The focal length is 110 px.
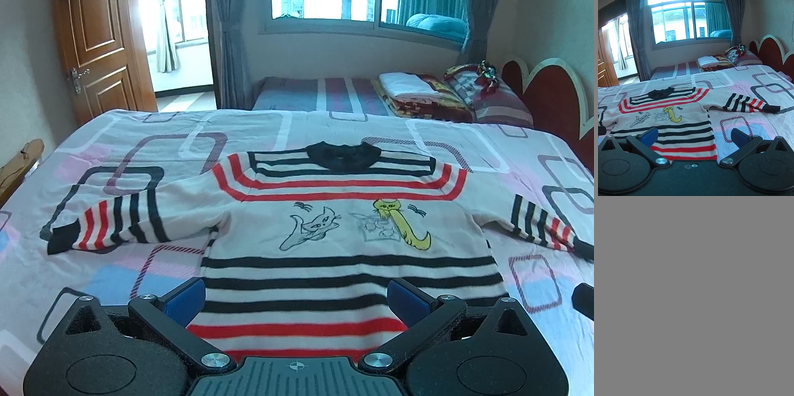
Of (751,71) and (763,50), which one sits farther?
(763,50)

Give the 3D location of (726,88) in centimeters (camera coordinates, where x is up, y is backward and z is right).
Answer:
(5.8, -63.3, 17.6)

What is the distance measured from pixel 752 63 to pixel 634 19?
2.193 m

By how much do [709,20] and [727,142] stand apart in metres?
3.700

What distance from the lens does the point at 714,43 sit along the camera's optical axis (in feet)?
6.819

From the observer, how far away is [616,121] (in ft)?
1.422

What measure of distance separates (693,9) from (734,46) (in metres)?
1.106

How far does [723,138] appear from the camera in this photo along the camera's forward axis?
0.351 metres

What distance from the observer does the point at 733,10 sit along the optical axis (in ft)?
5.426

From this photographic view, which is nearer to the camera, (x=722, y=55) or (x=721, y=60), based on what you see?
(x=721, y=60)

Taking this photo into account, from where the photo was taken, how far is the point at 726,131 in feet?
1.223

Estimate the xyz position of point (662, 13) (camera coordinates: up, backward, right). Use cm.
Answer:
(196.4, -199.3, -77.4)

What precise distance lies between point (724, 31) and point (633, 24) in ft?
6.632

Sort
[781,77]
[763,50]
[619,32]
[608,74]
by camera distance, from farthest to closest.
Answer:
[619,32], [608,74], [763,50], [781,77]

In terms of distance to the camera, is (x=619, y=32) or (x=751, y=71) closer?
(x=751, y=71)

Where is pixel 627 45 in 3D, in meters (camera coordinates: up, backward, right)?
(1.852, -3.076, -2.357)

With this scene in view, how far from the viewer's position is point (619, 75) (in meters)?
3.270

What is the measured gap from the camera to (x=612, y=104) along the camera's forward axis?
1.922 ft

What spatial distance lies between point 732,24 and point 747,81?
1.847m

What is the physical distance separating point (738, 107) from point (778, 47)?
158.1 cm

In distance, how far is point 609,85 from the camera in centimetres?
194.6

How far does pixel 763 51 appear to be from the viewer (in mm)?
1657

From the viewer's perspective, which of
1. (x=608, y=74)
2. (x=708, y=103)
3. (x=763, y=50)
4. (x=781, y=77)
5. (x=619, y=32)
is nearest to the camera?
(x=708, y=103)
